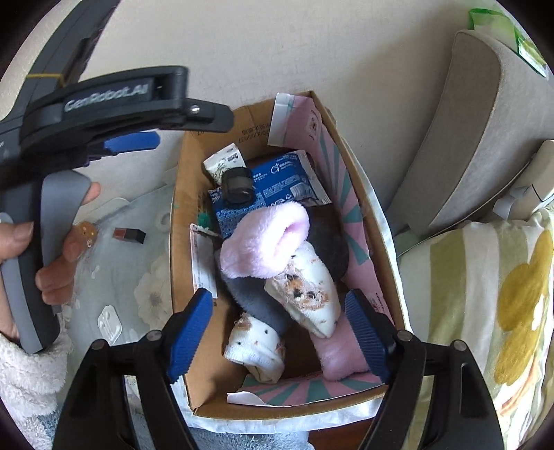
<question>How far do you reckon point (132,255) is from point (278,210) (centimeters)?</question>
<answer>about 29.3 centimeters</answer>
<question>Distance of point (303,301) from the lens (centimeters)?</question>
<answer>about 15.8 centimeters</answer>
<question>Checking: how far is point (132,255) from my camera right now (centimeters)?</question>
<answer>about 30.5 centimeters</answer>
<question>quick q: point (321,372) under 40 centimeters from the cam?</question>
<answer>yes</answer>
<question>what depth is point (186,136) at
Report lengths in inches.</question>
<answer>about 9.0 inches</answer>
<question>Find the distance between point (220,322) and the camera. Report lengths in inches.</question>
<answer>about 7.8 inches</answer>
